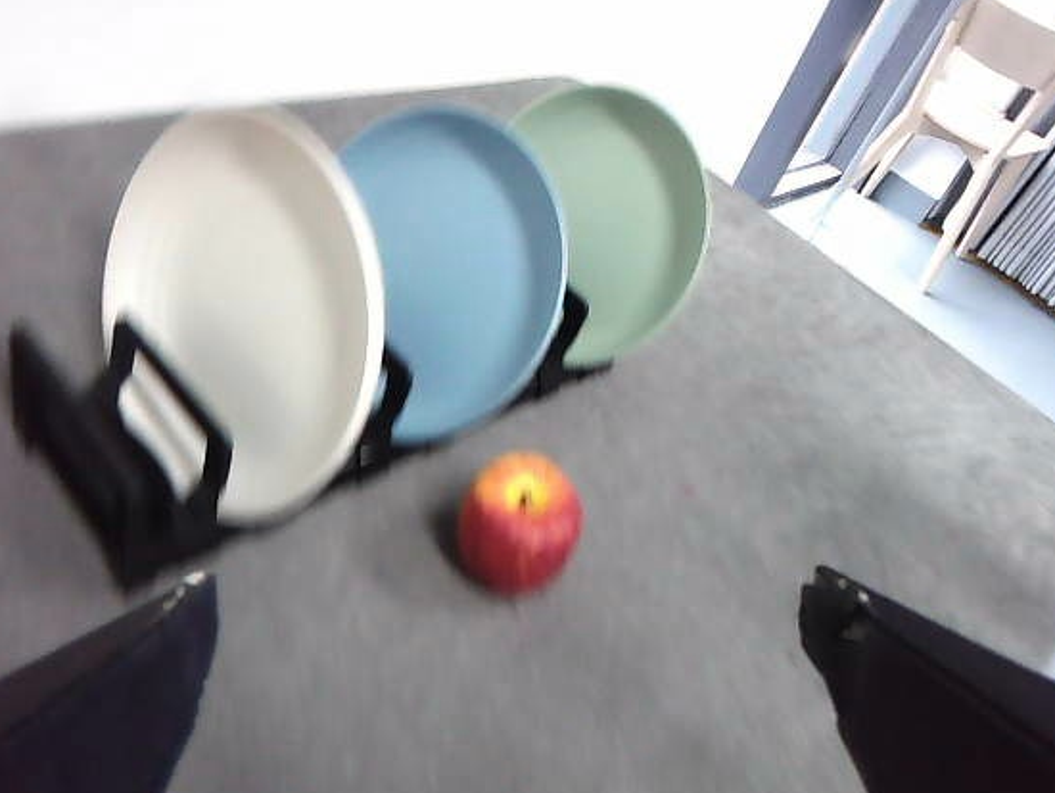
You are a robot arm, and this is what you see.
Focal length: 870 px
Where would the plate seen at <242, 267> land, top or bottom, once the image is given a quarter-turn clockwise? Top
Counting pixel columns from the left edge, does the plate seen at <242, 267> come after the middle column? No
